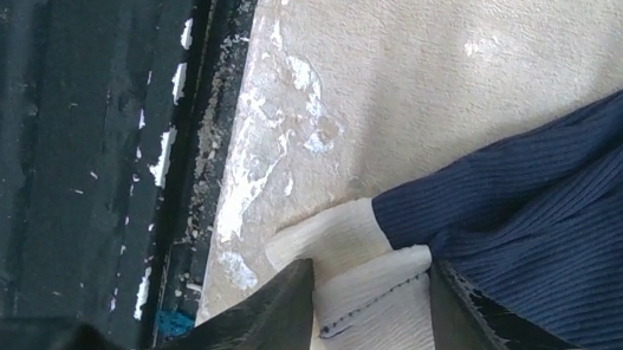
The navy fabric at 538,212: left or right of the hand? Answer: right
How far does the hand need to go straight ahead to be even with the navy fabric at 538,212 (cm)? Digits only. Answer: 0.5
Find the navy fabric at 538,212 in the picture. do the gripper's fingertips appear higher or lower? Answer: lower
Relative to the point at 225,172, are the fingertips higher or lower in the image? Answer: lower
